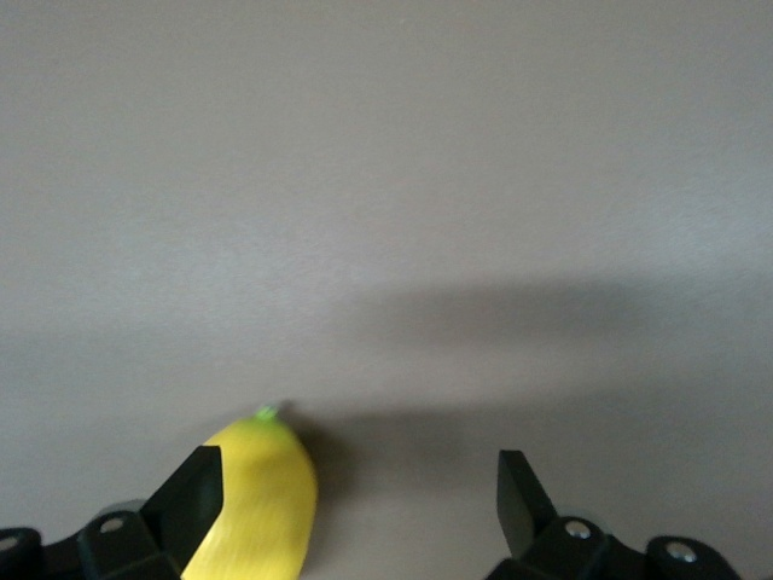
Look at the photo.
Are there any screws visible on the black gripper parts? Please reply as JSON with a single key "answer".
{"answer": "yes"}

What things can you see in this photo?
A yellow fruit-like object and two black gripper fingers

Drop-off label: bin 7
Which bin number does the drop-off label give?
Bin 7

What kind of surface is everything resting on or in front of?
It is a plain, smooth grey surface with a slight sheen and some soft shadows.

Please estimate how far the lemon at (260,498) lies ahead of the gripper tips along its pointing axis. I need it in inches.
0.7 in

